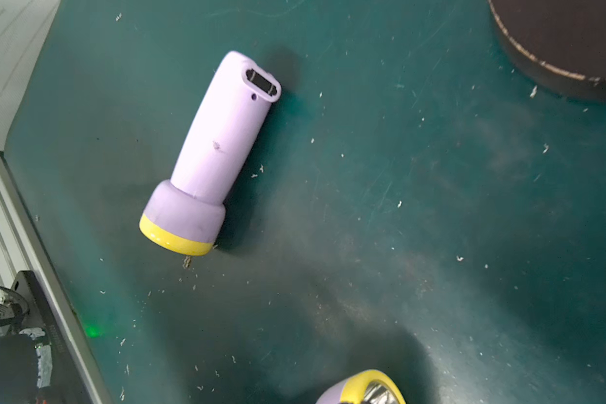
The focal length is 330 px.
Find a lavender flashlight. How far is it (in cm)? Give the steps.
Position in the image: (184, 210)
Edges: (168, 248), (259, 67)
Size in pixels = √((259 - 168)² + (248 - 67)²) = 203 px
Real size ≈ 11.8 cm
Depth = focal length × real size / size in pixels = 330 × 11.8 / 203 = 19.2 cm
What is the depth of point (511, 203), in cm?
15.7
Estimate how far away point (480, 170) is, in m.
0.16
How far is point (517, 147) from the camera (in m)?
0.16
